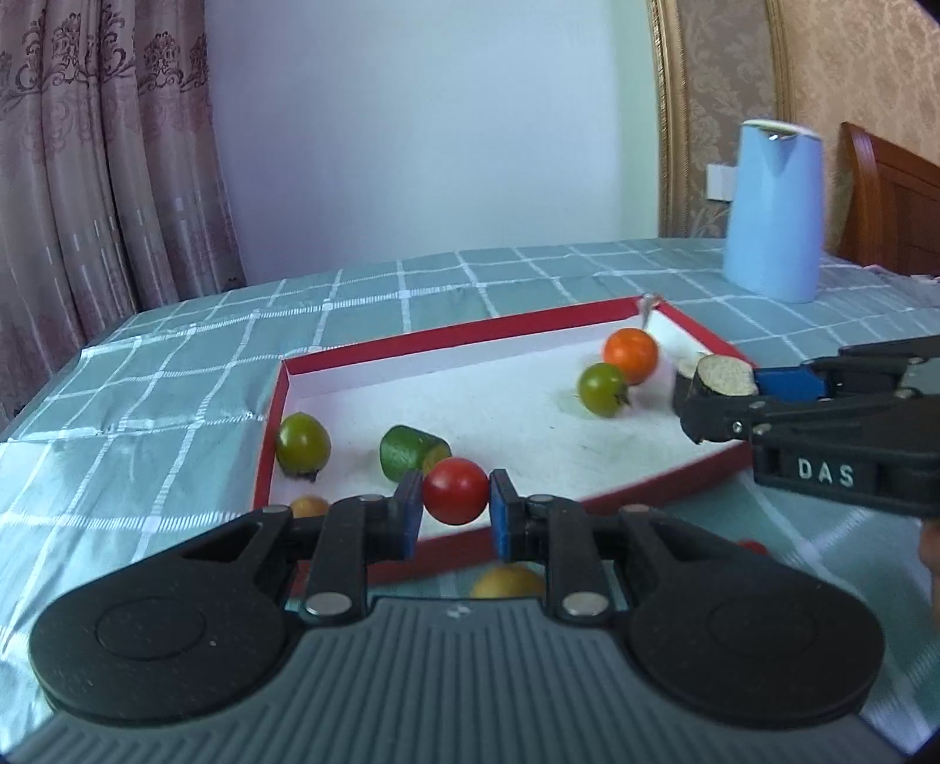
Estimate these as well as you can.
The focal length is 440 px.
With the camera at the origin and axes x right, y down, z forward, what are the coordinates of the blue kettle in mm?
Answer: 409, -187, 431
